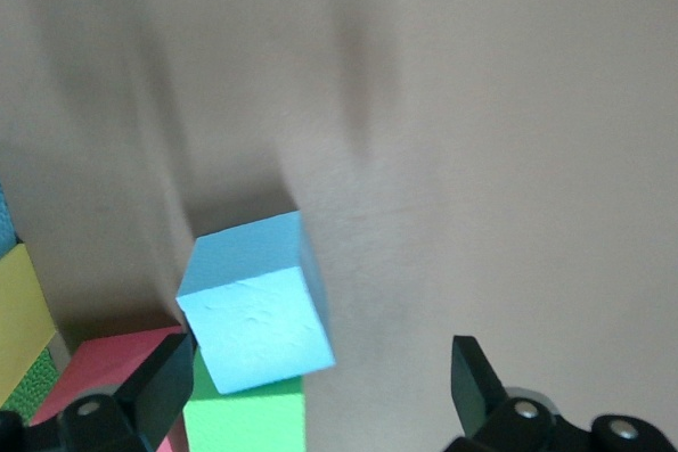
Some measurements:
Suppose the cube near (251, 426) and the yellow block near (18, 328) swapped spots. In the image, which side of the yellow block near (18, 328) would the cube near (251, 426) then be on: right or left?
left

If the wrist camera were aimed at the blue block near (251, 297), which way should it pan to aim at the yellow block near (18, 328), left or right?
left

